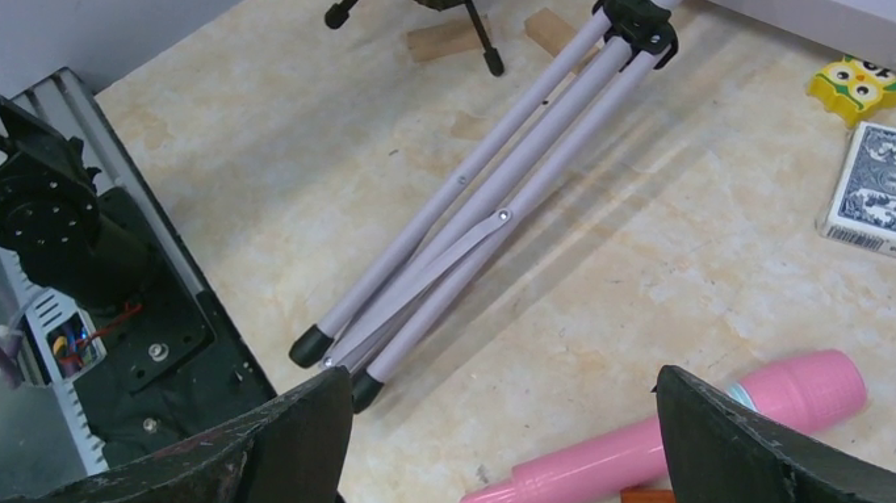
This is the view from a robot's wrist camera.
Which way must you shift to be aligned with the pink microphone: left or right?
(A) left (B) right
B
Which way must you shift to be aligned with the blue card deck: left or right?
(A) right (B) left
A
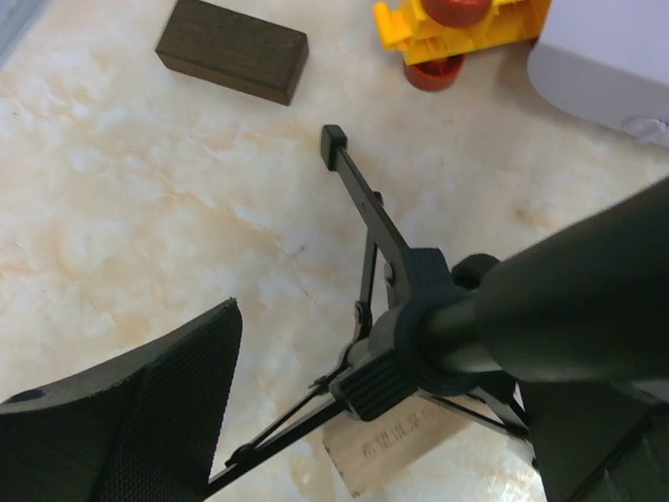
Which way must you shift to be aligned with the colourful toy: left or right?
(A) right (B) left
A
Which way must you shift to be aligned with the brown block at pixel (227, 47): left or right?
(A) left (B) right
A
